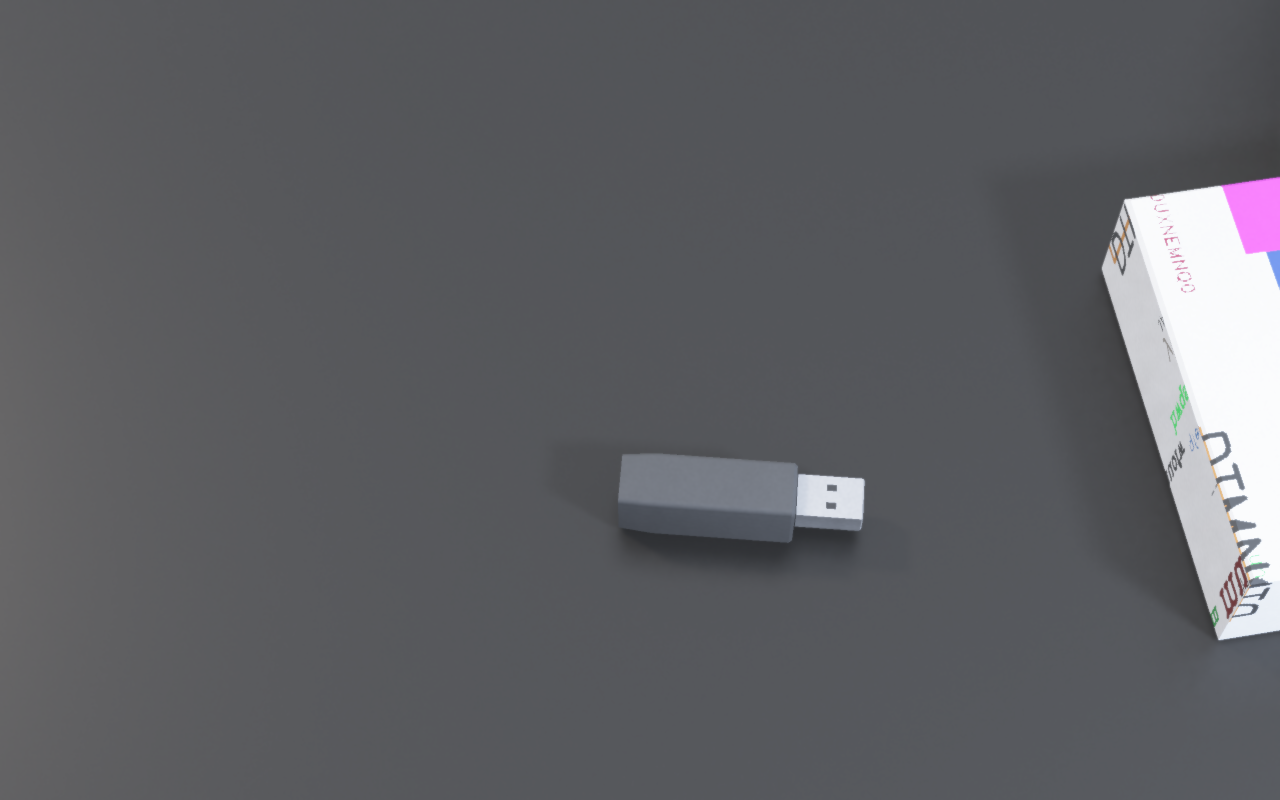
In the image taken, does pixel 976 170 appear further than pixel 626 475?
Yes

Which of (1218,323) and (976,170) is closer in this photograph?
(1218,323)

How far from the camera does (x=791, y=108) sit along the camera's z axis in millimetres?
454

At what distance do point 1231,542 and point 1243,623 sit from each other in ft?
0.059

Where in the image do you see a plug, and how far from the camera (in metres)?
(732, 498), 0.398 metres

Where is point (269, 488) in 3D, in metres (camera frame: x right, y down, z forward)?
(-0.067, 0.016, 0.413)

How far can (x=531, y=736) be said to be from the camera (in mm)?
390

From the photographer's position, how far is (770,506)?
15.65 inches

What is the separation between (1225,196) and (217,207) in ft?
0.627

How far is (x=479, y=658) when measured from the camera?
1.304 feet

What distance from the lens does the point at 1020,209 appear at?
0.442 metres

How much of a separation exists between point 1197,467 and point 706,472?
0.280 ft

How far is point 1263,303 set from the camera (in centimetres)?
40.2

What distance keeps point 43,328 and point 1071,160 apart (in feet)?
0.661

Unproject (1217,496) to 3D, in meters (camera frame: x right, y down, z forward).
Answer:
(0.098, 0.016, 0.387)

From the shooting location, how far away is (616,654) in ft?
1.305

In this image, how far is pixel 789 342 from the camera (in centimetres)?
42.8

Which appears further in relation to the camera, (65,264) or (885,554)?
(65,264)
